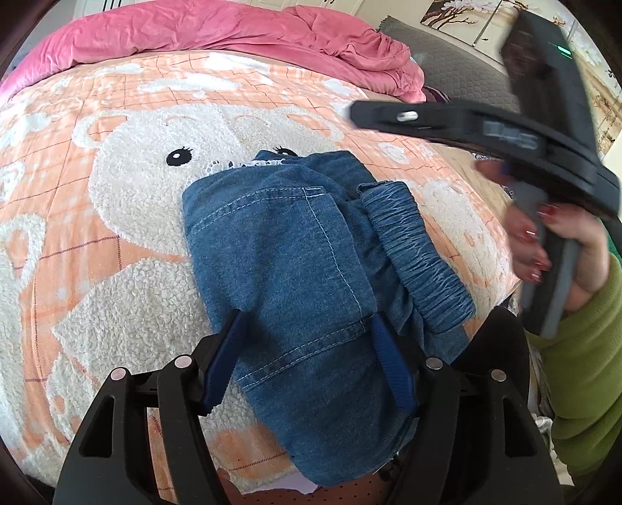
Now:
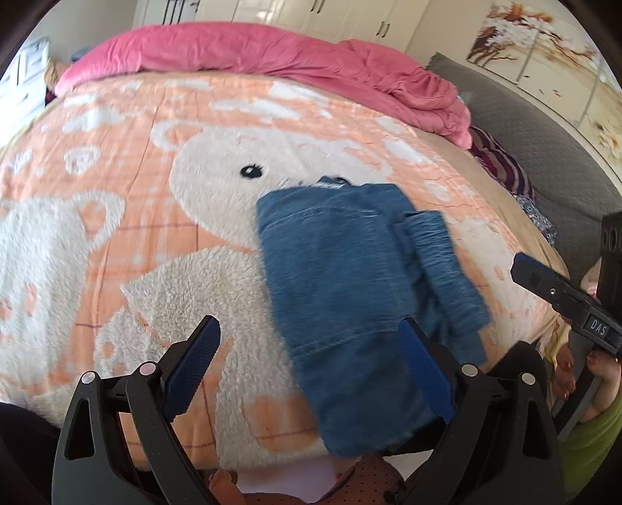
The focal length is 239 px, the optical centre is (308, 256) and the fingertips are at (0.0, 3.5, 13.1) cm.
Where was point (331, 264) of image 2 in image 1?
[273, 269]
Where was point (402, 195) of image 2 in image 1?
[356, 163]
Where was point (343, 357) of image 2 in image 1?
[298, 383]
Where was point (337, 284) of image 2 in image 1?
[281, 294]
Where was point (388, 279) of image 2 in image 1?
[341, 275]
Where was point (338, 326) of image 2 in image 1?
[287, 346]
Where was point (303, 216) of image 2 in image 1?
[234, 209]
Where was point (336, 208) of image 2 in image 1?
[273, 191]
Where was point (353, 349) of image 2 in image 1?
[308, 372]
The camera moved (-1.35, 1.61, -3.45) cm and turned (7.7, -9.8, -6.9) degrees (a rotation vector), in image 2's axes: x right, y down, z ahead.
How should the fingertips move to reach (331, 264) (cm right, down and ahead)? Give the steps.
Same point in image 1: (273, 269)
Lens distortion: small
With the camera's turn undone = (273, 269) rotated by (-7.7, 9.8, 6.9) degrees = (311, 299)
Disparity in y = 299 − 264 = 35 px
Pixels from centre = 299 − 256 = 43 px
Depth = (focal length × move down − pixels from centre × move ahead) ÷ disparity = (239 × 1.61 − 43 × (-3.45)) ÷ 35 = (384.79 − (-148.35)) ÷ 35 = 533.14 ÷ 35 = 15.2 cm
Right of the camera = (x − centre x) × depth ÷ focal length = (331 − 308) × 15.2 ÷ 239 = 1.5 cm
Down from the camera = (y − centre y) × depth ÷ focal length = (264 − 256) × 15.2 ÷ 239 = 0.5 cm
Offset = (right, down, depth) − fingertips = (1.5, 0.5, 15.2) − (0.0, 3.5, 13.1) = (1.5, -3.0, 2.1) cm
Between the fingers? no
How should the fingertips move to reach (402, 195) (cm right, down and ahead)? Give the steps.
Same point in image 1: (356, 163)
Lens distortion: small
With the camera's turn undone = (356, 163) rotated by (-7.7, 9.8, 6.9) degrees = (407, 203)
Disparity in y = 203 − 195 = 8 px, too small to triangulate
Depth ≈ 26.6 cm
Right of the camera ≈ 11.3 cm
Down from the camera ≈ -7.3 cm
Offset = (right, down, depth) − fingertips = (11.3, -7.3, 26.6) − (0.0, 3.5, 13.1) = (11.3, -10.8, 13.5) cm
Between the fingers? no
